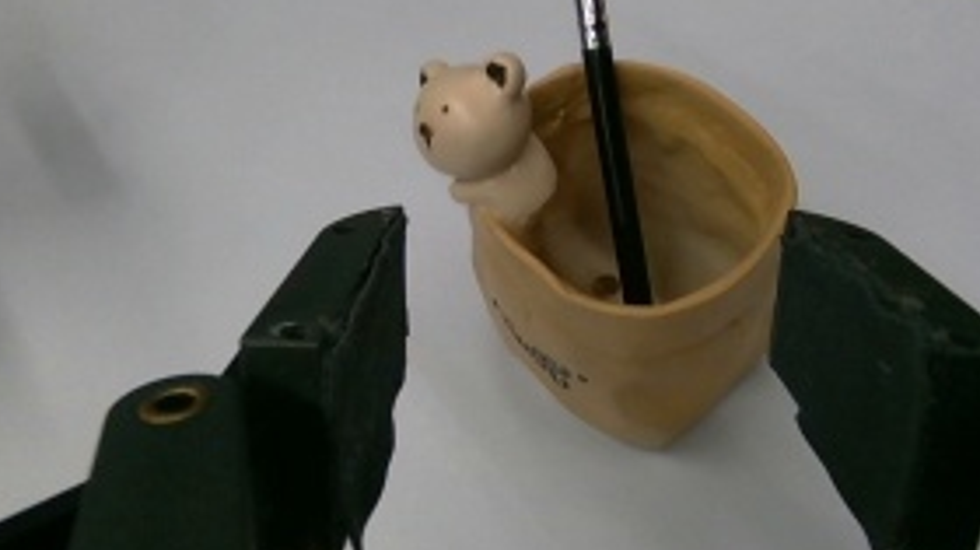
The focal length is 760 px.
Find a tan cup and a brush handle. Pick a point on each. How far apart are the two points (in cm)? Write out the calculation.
Tan cup: at (638, 366), depth ≈ 16.8 cm
Brush handle: at (603, 85), depth ≈ 18.8 cm
Difference across the image ≈ 6.5 cm
Depth difference = 18.8 - 16.8 = 2.0 cm
Distance = √(difference across the image² + depth difference²) = √(6.5² + 2.0²) = 6.8 cm
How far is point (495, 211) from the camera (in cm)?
17.2
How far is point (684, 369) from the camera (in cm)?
17.3
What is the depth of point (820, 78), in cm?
28.4
